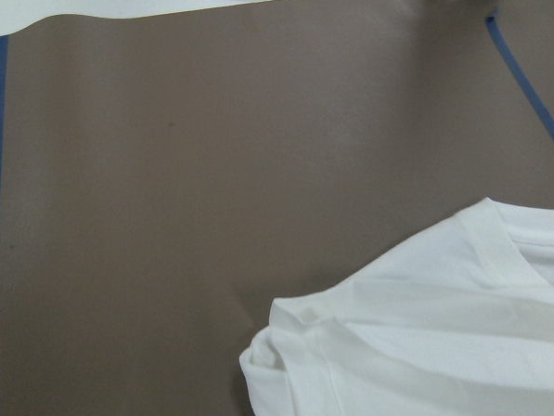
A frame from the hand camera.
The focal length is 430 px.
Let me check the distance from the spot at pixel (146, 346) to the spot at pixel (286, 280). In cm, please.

8.8 cm

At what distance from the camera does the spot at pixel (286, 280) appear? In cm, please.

26.1 cm

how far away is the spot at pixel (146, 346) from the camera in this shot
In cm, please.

24.0 cm

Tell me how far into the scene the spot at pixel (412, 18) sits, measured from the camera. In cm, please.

37.5 cm

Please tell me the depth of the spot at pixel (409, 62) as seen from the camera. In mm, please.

350 mm

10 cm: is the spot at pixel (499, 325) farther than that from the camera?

yes

